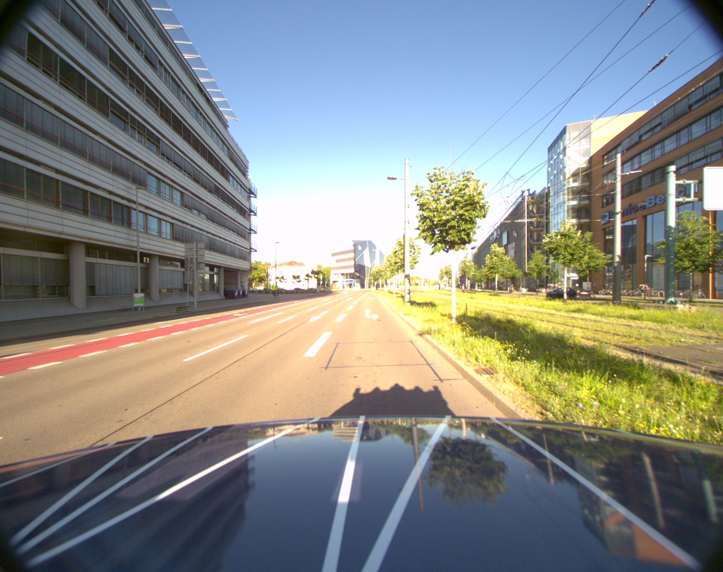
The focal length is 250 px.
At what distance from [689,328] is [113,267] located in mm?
30840

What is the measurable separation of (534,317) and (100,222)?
84.6 feet

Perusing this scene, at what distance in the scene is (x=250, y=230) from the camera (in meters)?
44.3

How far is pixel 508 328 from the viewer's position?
29.1 feet

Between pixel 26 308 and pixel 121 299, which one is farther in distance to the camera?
pixel 121 299

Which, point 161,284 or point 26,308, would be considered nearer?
point 26,308

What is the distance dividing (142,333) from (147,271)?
1307cm

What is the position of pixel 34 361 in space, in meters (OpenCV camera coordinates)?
(-8.61, 1.91, 6.66)

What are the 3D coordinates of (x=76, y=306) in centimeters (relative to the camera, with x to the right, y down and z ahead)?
(-1649, 100, 1458)

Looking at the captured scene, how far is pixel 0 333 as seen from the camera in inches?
404

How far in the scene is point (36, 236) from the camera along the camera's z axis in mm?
12590

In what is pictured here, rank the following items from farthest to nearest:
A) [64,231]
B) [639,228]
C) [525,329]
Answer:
[639,228] > [64,231] > [525,329]

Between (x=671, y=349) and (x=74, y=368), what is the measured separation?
15.1 m

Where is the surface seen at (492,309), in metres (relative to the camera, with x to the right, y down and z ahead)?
(9.20, 1.46, 18.05)

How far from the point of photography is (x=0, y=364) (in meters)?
6.50

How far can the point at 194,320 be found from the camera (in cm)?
1489

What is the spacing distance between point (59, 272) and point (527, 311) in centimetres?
2777

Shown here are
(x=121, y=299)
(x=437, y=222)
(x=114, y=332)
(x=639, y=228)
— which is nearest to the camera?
(x=437, y=222)

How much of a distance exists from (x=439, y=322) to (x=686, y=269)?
2679cm

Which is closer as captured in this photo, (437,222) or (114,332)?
(437,222)

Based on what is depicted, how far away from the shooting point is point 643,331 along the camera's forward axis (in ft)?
31.1

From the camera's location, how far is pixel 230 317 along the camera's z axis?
1562cm

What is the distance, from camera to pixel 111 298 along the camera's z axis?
1735 centimetres
